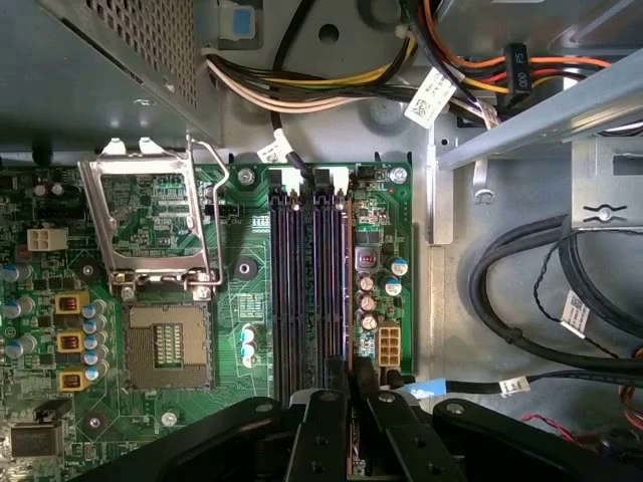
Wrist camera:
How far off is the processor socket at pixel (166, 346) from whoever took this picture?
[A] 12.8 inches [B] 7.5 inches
[B]
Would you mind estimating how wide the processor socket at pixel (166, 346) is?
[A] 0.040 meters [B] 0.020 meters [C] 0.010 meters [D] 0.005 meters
[A]
